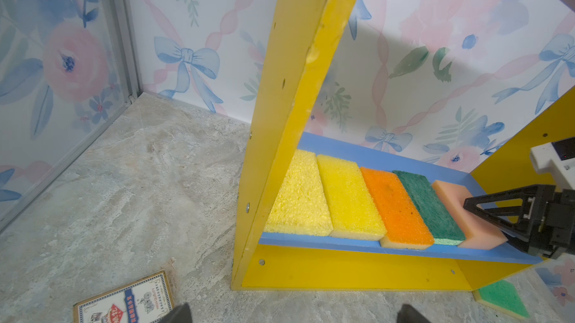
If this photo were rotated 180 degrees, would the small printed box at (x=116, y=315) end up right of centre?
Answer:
Yes
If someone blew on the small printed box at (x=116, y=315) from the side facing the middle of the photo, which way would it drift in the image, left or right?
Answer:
Left
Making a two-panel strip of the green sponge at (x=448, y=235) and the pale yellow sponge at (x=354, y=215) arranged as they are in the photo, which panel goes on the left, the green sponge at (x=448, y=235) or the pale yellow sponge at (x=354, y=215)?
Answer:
The pale yellow sponge
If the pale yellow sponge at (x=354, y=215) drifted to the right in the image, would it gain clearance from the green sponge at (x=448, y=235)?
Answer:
No
